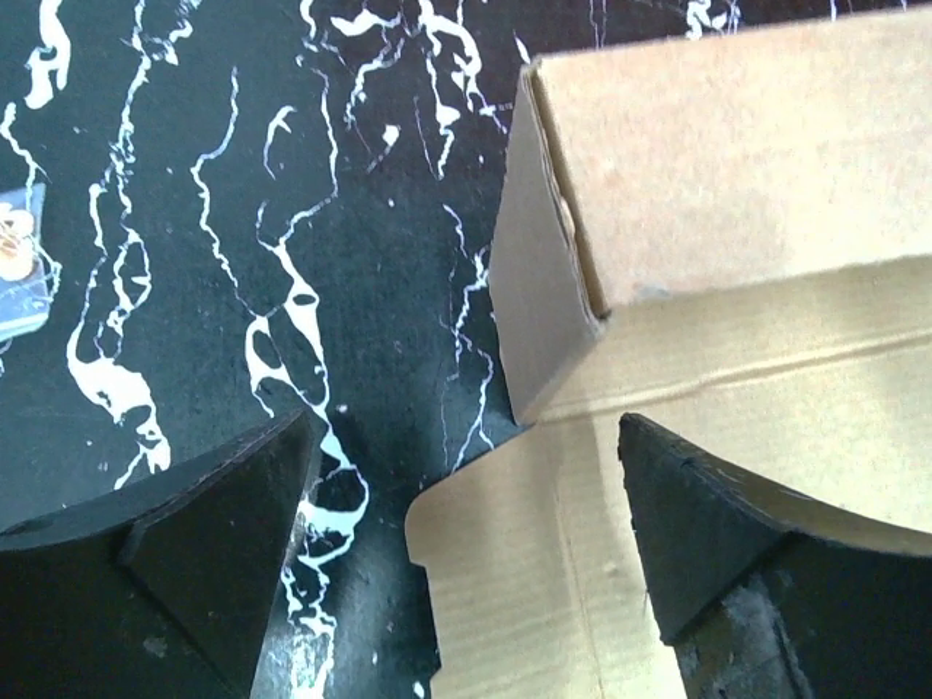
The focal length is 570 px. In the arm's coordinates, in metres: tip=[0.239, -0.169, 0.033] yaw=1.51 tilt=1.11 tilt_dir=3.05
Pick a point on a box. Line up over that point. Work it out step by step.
Box: at (714, 241)
Where the gripper would land: (456, 438)
Error right in the picture ≈ 0.039 m
Error up in the picture ≈ 0.024 m
Picture right, in the arm's axes = (cos(yaw), sin(yaw)) = (cos(1.51), sin(1.51)) = (0.061, 0.998)
Picture up, in the arm's axes = (-sin(yaw), cos(yaw)) = (-0.998, 0.061)
Move = error right × picture right + error up × picture up = 0.039 × (0.061, 0.998) + 0.024 × (-0.998, 0.061) = (-0.022, 0.040) m
Target = tip + move = (0.239, -0.169) + (-0.022, 0.040) = (0.217, -0.129) m
Length of the move = √((-0.022)² + 0.040²) = 0.046 m
Lined up before moving (within 0.02 m)? 0.046 ≥ 0.02, so no
